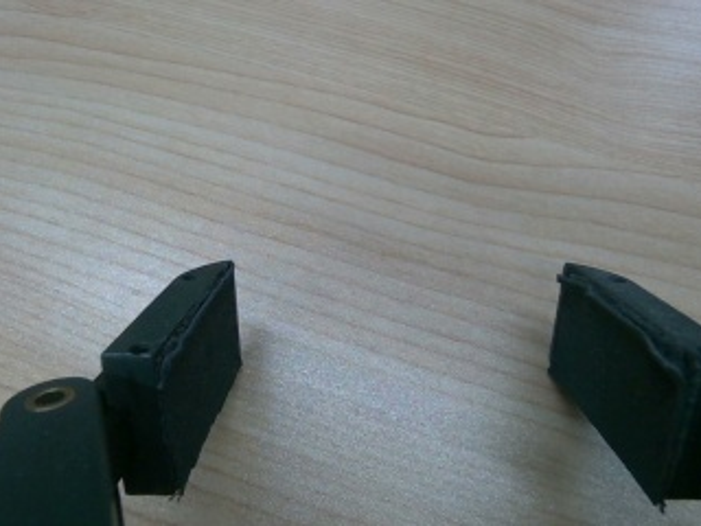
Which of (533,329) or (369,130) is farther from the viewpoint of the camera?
(369,130)

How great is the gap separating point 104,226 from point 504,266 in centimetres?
10.2

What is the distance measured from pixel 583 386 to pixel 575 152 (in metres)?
0.08

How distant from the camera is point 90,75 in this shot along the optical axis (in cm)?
15.0

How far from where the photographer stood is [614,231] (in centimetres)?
12.0

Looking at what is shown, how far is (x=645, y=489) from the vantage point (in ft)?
0.22

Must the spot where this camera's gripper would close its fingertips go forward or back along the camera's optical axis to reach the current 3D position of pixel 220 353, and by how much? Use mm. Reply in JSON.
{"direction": "back", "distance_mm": 32}

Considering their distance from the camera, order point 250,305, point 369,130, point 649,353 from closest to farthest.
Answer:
point 649,353, point 250,305, point 369,130

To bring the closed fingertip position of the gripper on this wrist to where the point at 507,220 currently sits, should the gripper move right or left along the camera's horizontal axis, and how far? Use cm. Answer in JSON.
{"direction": "right", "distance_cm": 3.0}

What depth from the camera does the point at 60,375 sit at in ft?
0.34

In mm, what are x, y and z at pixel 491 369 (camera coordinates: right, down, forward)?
(31, 23, 103)

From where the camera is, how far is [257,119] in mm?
140

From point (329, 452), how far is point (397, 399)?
0.69 inches

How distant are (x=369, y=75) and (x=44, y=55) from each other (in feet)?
0.35

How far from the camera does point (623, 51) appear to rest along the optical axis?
0.15 meters

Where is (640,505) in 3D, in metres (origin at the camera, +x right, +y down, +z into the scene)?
(0.056, 0.047, 0.091)

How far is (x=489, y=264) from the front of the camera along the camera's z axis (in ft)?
0.38

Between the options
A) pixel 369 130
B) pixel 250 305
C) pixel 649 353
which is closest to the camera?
pixel 649 353

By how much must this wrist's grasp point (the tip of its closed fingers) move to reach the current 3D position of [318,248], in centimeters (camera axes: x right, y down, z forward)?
(-1.8, -1.0, 0.6)

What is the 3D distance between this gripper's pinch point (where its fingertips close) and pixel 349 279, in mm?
10

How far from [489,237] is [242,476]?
0.257 feet

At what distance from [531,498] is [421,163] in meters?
0.09

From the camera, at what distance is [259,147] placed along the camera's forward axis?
0.442 feet

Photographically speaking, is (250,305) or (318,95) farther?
(318,95)

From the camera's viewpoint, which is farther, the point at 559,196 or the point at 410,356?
the point at 559,196

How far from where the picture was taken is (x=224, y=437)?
0.319 feet

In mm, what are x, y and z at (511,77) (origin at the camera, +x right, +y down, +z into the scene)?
(50, -58, 148)
